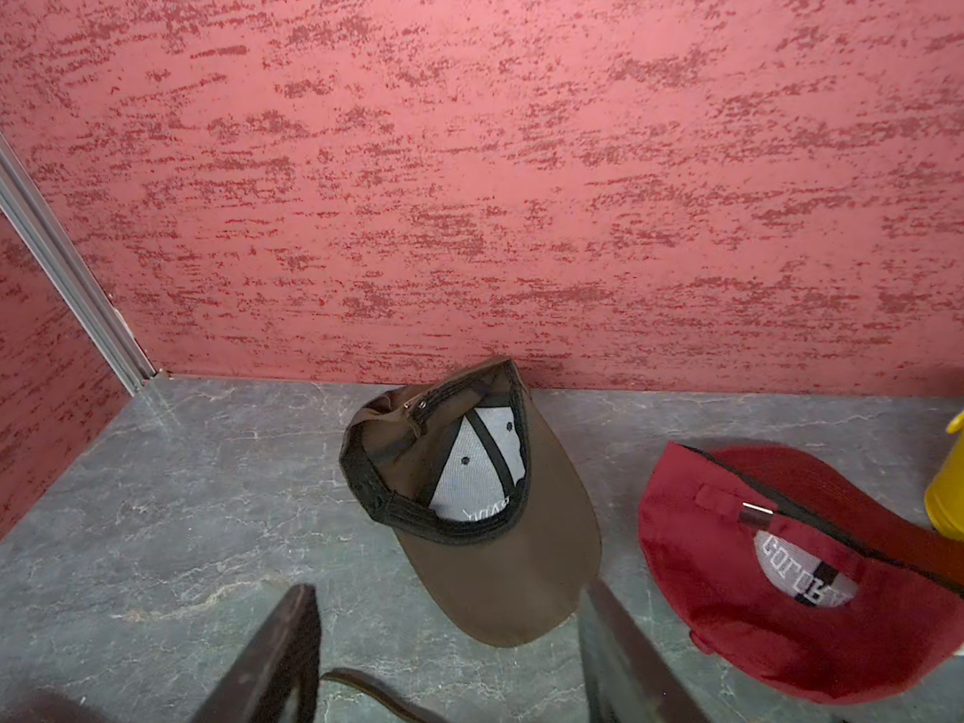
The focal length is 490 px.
How far is the upturned red cap seen at x=803, y=587 beyond where the jaws currently end, along the gripper axis? Answer in inches. Answer in a sentence.
=> The gripper's remaining advance to be level with the upturned red cap seen at x=803, y=587 is 7.8 inches.
How far is the brown strap seen at x=383, y=701 beyond where the jaws currently end, along the gripper axis? Answer in inches. Answer in a sentence.
=> The gripper's remaining advance to be level with the brown strap seen at x=383, y=701 is 6.1 inches.
How far is the olive cap seen at x=475, y=510 beyond where the jaws currently end, along the gripper axis? Answer in inches. Answer in a sentence.
=> The gripper's remaining advance to be level with the olive cap seen at x=475, y=510 is 11.7 inches.
How big is the sideways gap from the hand to the brown strap seen at x=383, y=701, and which way? Answer in inches. Answer in a sentence.
=> The sideways correction needed to align the end effector with the brown strap seen at x=383, y=701 is 1.9 inches to the left.
hmm, the olive cap seen at x=475, y=510... left of my hand or right? Answer in a sentence.
=> Measured against the claw, the olive cap seen at x=475, y=510 lies right.
How far left/right must the TCP travel to sit in line with the upturned red cap seen at x=803, y=587? Answer in inches. Answer in a sentence.
=> With respect to the gripper tips, the lateral displacement of the upturned red cap seen at x=803, y=587 is 10.7 inches to the right.
In the wrist-mounted camera's picture, how far above or below the tool's aim does the brown strap seen at x=383, y=701 appear? Answer in inches. Answer in a sentence.
=> To bring the jaws onto the brown strap seen at x=383, y=701 vertically in the wrist view, the gripper should travel 12.3 inches down.
